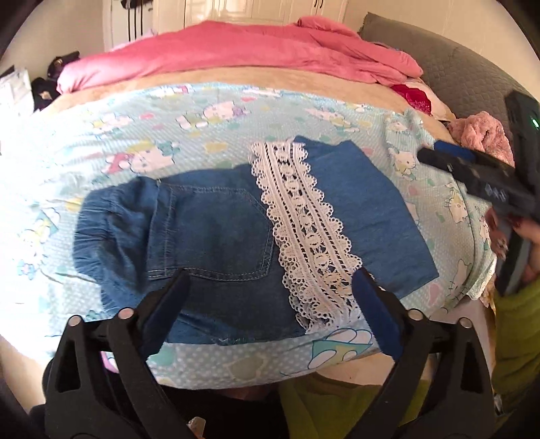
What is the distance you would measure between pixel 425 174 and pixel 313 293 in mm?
361

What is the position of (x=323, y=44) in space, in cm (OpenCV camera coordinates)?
(27.9, -89.4, 78.5)

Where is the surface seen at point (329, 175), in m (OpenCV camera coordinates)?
(0.068, -0.046, 0.226)

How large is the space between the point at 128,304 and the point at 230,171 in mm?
173

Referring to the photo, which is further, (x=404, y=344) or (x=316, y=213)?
(x=316, y=213)

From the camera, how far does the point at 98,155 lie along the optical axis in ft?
0.785

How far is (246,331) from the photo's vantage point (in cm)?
13.0

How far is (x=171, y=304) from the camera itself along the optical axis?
80 mm

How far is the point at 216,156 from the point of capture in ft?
0.869

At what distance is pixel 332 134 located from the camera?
0.348 meters

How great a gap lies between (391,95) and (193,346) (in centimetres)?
110.5

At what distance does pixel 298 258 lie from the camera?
0.166 m

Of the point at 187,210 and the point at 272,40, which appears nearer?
the point at 187,210

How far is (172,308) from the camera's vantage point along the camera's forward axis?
8.1cm

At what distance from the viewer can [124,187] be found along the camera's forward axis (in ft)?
0.493

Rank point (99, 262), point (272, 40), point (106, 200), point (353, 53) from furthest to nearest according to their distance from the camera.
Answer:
point (353, 53)
point (272, 40)
point (106, 200)
point (99, 262)

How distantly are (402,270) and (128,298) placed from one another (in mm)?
235

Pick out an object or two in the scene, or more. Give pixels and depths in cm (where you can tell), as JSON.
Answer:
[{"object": "white lace strip", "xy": [304, 223]}, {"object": "light-blue cartoon bedspread", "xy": [209, 111], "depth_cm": 34.2}]
